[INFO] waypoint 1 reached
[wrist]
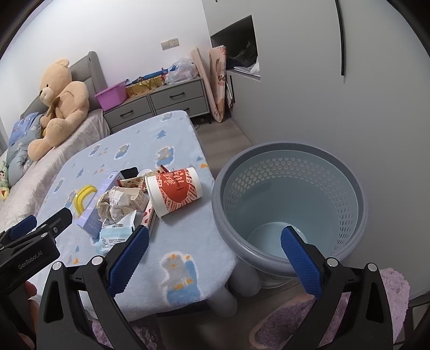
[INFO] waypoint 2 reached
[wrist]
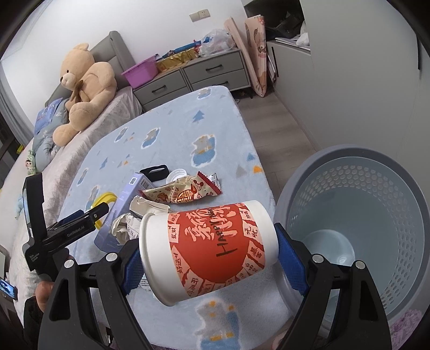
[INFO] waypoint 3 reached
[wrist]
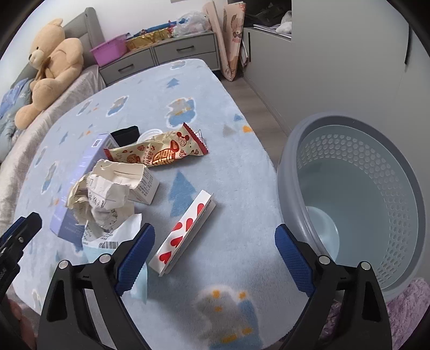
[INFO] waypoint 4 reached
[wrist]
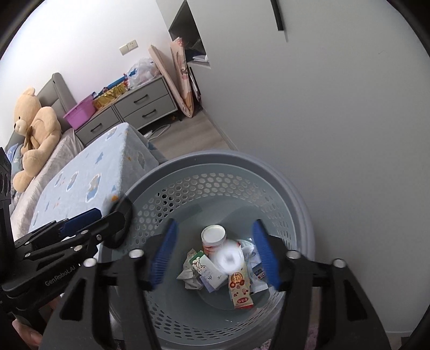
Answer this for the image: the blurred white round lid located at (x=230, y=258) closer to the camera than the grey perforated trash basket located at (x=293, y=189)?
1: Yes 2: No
2: No
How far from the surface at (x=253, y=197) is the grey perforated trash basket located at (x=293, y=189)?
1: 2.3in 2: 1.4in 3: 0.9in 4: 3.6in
4: 3.6in
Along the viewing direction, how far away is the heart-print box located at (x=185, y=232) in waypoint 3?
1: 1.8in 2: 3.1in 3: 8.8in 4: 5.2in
4: 5.2in
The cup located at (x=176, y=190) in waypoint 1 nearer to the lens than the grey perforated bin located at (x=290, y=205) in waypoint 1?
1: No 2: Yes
2: Yes
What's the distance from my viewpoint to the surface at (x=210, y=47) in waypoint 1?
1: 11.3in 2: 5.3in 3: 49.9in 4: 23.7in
3: 49.9in
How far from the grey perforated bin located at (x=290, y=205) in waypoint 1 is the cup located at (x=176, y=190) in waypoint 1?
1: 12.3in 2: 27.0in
1: 12.3in
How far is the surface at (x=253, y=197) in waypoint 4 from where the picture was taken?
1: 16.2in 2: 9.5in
2: 9.5in
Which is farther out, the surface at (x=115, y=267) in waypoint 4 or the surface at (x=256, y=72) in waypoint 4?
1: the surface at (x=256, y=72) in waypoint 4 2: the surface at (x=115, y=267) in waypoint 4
1: the surface at (x=256, y=72) in waypoint 4
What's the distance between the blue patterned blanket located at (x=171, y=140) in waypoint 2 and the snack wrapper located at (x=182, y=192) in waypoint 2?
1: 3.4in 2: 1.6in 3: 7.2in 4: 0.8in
3: 7.2in
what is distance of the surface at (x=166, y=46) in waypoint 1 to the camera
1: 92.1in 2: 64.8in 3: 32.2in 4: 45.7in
4: 45.7in
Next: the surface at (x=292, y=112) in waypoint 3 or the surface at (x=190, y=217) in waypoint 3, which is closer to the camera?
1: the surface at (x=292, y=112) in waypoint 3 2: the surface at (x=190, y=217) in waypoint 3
2: the surface at (x=190, y=217) in waypoint 3
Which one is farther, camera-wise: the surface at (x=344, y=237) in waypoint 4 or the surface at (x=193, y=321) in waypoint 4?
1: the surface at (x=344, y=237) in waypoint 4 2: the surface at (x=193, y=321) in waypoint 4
1: the surface at (x=344, y=237) in waypoint 4
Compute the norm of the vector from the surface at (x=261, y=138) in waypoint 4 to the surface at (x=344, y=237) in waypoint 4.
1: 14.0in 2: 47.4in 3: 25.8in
1: 14.0in
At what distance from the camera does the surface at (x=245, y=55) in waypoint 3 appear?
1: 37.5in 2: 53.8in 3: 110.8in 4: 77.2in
1: 37.5in
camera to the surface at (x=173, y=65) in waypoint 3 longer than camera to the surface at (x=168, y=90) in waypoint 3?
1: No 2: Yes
2: Yes
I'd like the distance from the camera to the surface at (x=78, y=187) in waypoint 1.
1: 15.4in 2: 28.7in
1: 15.4in
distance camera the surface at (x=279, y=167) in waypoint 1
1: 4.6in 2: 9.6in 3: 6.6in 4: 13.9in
4: 13.9in
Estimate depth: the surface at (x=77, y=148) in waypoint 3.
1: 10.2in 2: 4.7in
1: 10.2in
